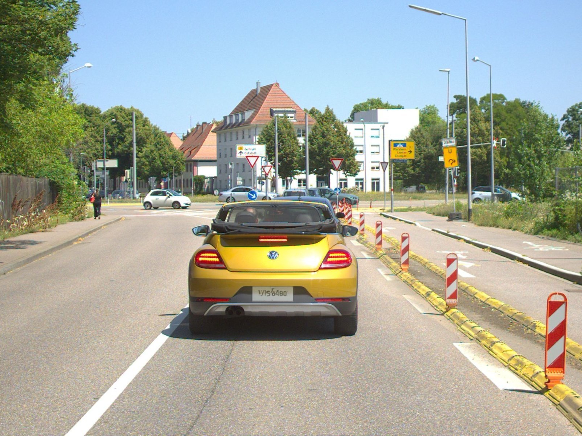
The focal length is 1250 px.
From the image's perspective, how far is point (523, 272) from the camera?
2392 centimetres

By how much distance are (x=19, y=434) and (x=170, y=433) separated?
3.22ft

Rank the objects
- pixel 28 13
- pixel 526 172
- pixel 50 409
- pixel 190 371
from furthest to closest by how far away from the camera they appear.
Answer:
pixel 526 172, pixel 28 13, pixel 190 371, pixel 50 409

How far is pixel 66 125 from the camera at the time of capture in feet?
103

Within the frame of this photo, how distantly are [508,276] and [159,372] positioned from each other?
13129 mm

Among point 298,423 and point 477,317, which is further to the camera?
point 477,317

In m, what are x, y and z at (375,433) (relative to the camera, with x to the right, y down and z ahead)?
(0.56, 1.41, 8.18)

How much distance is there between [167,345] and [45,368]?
1.76 metres

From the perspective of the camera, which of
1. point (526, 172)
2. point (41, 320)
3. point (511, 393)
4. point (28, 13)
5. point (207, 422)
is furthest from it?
point (526, 172)

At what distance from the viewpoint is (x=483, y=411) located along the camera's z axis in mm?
9017

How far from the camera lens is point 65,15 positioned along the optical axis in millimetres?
23424

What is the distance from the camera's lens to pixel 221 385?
1021cm

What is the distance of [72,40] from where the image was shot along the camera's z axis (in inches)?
932

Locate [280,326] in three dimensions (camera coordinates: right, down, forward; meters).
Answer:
(-0.10, 1.05, 12.13)

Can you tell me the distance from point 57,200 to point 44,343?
136 ft

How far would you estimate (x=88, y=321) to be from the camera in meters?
15.5

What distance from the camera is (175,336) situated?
537 inches

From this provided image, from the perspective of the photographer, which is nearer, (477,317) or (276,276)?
(276,276)

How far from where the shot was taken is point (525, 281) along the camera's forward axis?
72.2ft

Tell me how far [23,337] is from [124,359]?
244 centimetres

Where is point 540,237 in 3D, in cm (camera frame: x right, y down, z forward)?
(704, 55, 3511)

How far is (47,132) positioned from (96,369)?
20024mm

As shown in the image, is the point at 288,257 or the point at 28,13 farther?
the point at 28,13
